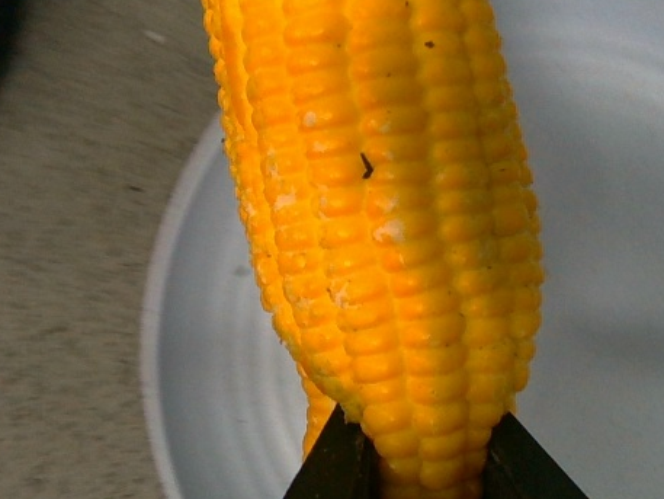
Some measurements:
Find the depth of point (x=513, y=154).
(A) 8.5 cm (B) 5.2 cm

A

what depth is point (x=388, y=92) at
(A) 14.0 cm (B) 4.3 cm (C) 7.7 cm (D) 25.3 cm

C

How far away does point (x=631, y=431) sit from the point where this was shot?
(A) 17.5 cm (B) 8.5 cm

A

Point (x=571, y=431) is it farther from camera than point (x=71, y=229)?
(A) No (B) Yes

A

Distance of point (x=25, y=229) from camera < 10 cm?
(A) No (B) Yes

A

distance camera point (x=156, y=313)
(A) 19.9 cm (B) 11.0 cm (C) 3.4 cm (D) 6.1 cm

A

